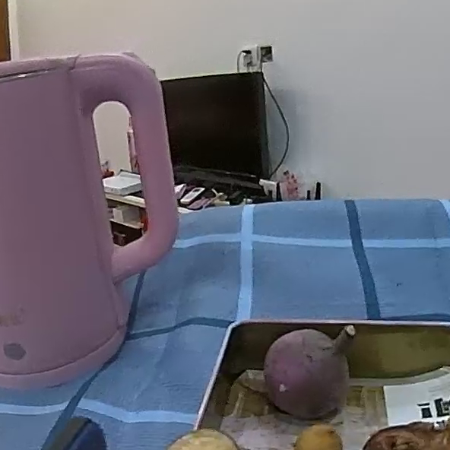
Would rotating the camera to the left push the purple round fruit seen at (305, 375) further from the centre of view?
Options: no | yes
yes
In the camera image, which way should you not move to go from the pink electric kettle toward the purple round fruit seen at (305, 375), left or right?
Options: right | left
left
